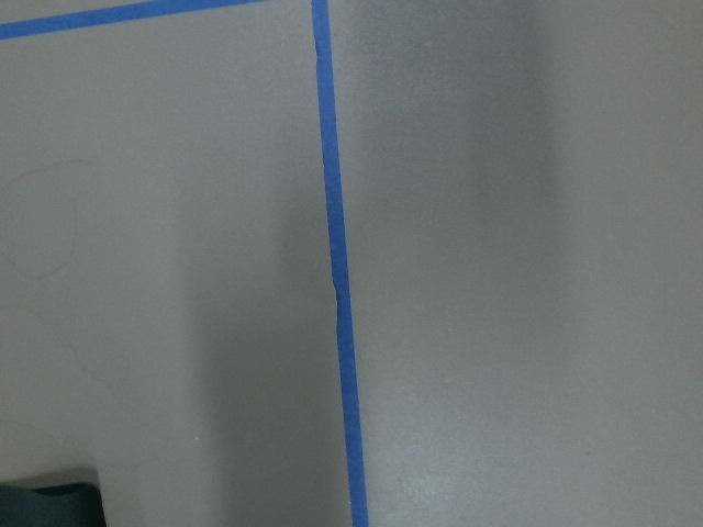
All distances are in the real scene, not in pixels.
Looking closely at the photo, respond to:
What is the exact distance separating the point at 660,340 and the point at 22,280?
39.4 cm

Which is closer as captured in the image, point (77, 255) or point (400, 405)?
point (400, 405)

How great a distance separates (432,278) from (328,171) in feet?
0.284

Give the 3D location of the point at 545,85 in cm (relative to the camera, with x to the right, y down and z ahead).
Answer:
(10.5, -9.6, 27.5)

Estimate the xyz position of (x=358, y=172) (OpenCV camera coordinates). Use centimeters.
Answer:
(0.4, -5.2, 29.5)

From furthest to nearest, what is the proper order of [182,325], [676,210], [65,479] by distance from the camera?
[65,479] → [182,325] → [676,210]

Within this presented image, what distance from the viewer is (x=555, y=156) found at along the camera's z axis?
10.84 inches

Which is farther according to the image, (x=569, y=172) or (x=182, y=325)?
(x=182, y=325)

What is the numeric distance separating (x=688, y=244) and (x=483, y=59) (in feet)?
0.481

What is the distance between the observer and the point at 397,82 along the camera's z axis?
11.36 inches

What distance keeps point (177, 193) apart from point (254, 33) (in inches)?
4.24

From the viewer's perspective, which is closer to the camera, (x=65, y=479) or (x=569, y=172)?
(x=569, y=172)

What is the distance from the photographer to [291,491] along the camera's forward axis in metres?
0.312

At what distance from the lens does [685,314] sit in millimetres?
267

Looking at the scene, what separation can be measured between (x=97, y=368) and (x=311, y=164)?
195 mm

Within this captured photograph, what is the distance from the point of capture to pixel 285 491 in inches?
12.32

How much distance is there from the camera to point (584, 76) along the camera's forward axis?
271 mm

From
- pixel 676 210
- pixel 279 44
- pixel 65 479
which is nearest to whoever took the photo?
pixel 676 210

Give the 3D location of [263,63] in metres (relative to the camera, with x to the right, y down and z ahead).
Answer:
(-0.053, -0.119, 0.302)

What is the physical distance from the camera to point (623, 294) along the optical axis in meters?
0.272

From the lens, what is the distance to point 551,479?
283mm

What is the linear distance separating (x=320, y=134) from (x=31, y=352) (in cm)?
24.4

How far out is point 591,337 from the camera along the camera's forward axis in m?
0.276
